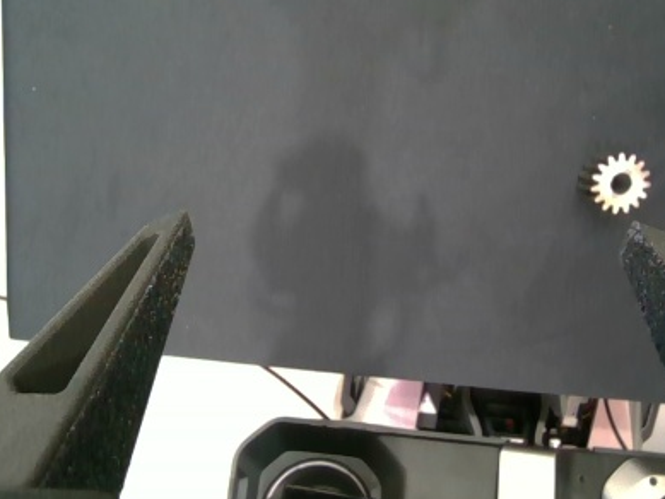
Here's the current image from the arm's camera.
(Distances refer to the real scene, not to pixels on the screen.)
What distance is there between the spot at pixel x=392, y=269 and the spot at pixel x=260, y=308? 10.4 cm.
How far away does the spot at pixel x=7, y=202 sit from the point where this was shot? 39.8 cm.
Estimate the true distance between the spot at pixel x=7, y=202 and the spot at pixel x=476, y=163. 33.3 cm.
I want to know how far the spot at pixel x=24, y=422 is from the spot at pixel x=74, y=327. 2.1 cm.
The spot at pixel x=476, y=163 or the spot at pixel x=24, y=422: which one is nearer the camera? The spot at pixel x=24, y=422.
